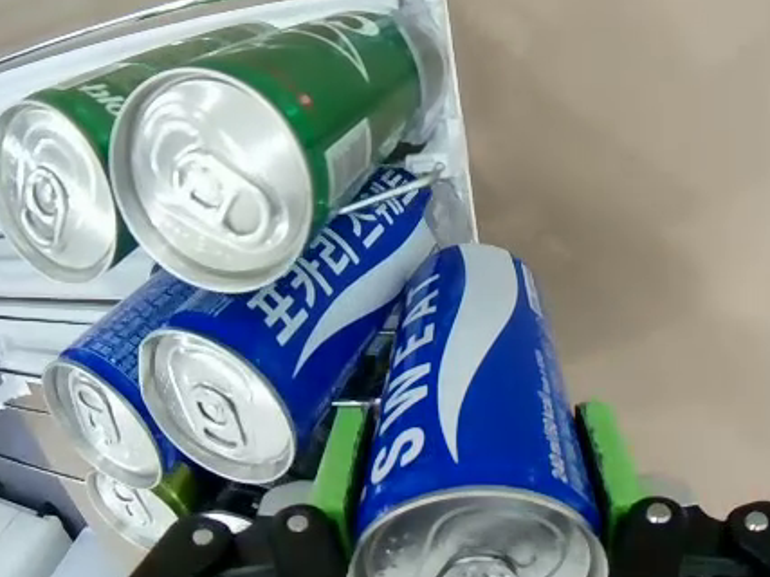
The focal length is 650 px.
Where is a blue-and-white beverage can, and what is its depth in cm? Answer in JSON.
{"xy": [467, 428], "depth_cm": 11.9}
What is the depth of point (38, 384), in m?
0.390
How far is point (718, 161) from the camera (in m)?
0.259
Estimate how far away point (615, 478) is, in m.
0.117
